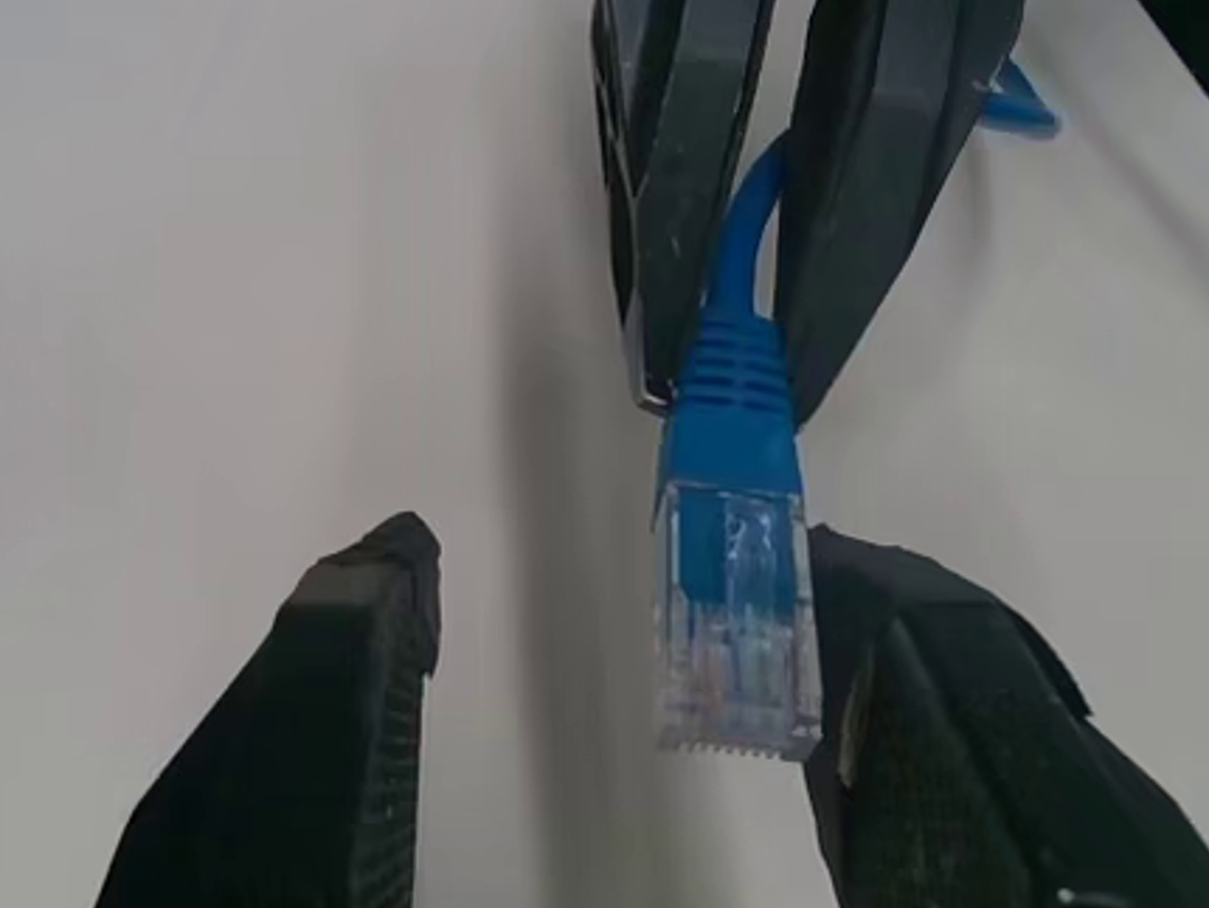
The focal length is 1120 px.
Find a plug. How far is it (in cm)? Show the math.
Position in the image: (735, 605)
Edge pixels: (656, 532), (805, 532)
Size in the image = 805 - 656 = 149 px
Real size ≈ 1.1 cm
Distance from the camera = focal length × real size / size in the image = 1120 × 1.1 / 149 = 8.3 cm
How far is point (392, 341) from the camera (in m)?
0.242
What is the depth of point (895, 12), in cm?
10.1
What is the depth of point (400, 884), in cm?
7.9
